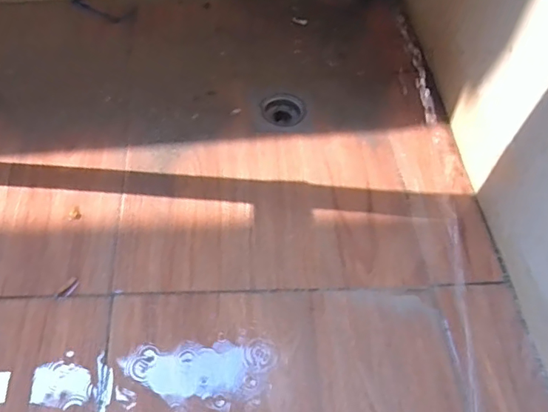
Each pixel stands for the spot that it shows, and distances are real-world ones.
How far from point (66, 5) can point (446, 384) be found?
855 millimetres

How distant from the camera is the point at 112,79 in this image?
2.541ft

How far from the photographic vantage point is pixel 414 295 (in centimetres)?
62.4

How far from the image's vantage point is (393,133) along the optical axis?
2.562 ft

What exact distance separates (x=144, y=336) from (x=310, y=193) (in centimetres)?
29.3

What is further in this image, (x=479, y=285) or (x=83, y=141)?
(x=83, y=141)

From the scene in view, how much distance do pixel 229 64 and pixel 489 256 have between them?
48.6cm

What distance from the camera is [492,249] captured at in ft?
2.169

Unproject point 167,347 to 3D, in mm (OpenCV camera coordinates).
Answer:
(-119, 158, 548)

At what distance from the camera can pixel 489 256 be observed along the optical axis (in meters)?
0.656

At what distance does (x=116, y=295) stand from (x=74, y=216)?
0.434ft

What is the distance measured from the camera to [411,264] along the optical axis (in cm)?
64.5

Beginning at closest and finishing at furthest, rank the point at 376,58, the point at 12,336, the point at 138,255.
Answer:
the point at 12,336
the point at 138,255
the point at 376,58

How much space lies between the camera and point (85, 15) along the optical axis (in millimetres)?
866

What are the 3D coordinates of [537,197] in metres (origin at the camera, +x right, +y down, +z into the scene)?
(0.294, -0.010, 0.582)

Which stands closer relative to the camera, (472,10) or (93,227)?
(93,227)

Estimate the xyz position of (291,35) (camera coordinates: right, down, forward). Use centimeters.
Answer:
(2.9, -30.0, 88.4)

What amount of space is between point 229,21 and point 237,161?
31.5 cm

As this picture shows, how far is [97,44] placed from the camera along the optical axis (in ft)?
2.687

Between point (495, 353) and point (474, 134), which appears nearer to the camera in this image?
point (495, 353)

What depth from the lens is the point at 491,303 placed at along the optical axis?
0.615 metres

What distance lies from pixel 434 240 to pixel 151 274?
1.191ft

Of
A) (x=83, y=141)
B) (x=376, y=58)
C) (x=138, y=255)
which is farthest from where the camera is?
(x=376, y=58)
